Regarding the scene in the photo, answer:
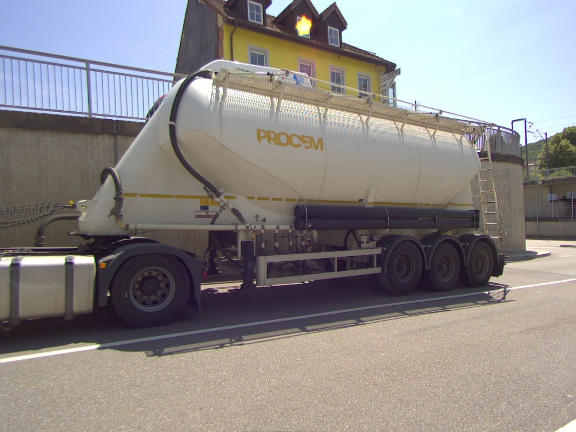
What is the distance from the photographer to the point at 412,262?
24.5 ft

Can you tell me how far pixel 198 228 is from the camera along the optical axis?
562 centimetres

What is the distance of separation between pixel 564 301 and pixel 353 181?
15.0 ft

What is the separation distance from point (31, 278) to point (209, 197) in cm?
271

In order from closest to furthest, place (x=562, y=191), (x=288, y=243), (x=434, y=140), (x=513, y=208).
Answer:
(x=288, y=243) < (x=434, y=140) < (x=513, y=208) < (x=562, y=191)

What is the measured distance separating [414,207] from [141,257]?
555 centimetres

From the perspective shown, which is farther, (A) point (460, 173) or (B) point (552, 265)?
(B) point (552, 265)

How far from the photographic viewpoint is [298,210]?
6.36 meters

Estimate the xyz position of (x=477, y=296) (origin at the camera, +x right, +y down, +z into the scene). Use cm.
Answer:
(379, 155, 711)

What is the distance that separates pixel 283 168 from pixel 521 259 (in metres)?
12.7

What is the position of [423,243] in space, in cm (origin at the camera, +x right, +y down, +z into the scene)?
(287, 56, 753)

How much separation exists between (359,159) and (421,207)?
215cm

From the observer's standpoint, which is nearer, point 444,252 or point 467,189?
point 444,252

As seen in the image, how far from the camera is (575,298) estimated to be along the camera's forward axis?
23.4ft

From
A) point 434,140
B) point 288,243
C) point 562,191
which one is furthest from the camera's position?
point 562,191

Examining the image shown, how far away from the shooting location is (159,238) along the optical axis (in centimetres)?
522

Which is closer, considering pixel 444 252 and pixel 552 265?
pixel 444 252

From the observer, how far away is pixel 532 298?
23.1 ft

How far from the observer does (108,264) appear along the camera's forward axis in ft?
14.8

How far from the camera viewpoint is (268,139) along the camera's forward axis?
5.61m

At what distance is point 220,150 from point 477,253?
6.55m

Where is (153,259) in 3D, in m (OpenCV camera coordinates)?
(-1.94, 0.60, 5.10)

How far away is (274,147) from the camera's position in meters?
5.67
